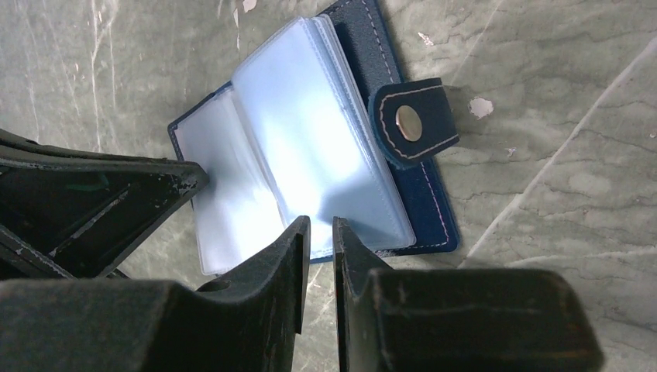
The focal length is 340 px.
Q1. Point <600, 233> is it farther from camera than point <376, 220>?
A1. No

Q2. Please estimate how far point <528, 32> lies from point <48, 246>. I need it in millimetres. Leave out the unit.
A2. 210

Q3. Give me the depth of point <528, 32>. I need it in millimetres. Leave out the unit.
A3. 99

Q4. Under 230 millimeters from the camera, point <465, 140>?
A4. Yes

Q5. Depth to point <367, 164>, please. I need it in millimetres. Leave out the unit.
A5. 132

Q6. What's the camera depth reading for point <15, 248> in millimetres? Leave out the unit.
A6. 142

